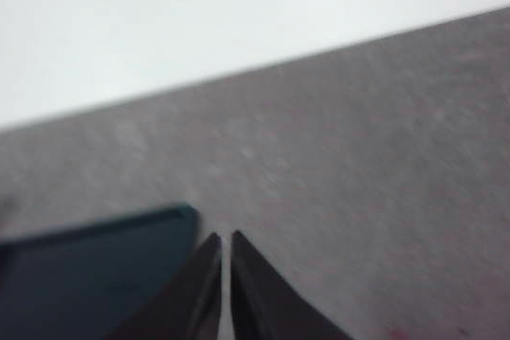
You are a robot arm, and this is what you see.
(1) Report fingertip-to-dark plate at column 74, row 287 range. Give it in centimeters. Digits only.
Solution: 29.6
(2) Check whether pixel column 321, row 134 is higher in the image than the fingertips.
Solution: yes
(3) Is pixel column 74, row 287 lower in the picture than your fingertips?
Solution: yes
